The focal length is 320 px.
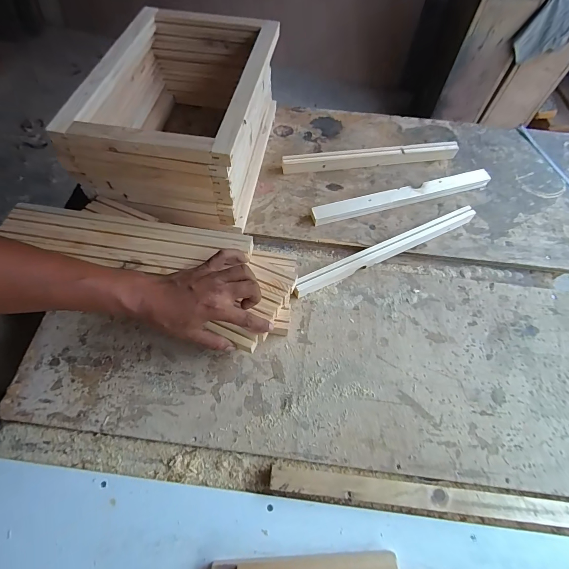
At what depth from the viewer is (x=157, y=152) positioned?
416 mm

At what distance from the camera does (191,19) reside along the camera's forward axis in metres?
0.56

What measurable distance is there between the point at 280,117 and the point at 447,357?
57.7cm

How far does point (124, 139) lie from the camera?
0.41 metres

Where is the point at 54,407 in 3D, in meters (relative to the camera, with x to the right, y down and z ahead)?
(-0.295, 0.158, 0.415)

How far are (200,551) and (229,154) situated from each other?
0.46 m

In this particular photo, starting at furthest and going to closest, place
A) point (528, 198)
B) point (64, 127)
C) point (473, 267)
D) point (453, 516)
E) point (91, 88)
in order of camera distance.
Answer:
point (528, 198) → point (473, 267) → point (91, 88) → point (64, 127) → point (453, 516)

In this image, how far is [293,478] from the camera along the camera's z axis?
1.245ft

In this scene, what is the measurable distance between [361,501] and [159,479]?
242 millimetres

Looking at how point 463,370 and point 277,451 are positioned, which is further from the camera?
point 463,370

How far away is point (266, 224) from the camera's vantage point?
1.856ft

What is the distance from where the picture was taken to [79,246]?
0.44 meters

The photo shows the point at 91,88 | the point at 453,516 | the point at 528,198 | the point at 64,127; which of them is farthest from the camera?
the point at 528,198

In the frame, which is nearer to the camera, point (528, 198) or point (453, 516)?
point (453, 516)

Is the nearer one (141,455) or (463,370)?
(141,455)

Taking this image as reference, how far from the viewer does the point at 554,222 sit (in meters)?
0.59

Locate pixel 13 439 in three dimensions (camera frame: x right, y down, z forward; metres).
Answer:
(-0.341, 0.196, 0.407)

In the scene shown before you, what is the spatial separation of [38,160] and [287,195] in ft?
6.29

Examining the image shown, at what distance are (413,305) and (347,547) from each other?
32.3cm

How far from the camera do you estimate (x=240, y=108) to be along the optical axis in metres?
0.43

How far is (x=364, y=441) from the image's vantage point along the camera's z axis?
1.351ft

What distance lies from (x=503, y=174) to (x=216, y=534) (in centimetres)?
75.7

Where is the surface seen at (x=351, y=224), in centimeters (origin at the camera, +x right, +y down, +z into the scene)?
(11.9, -10.6, 57.3)
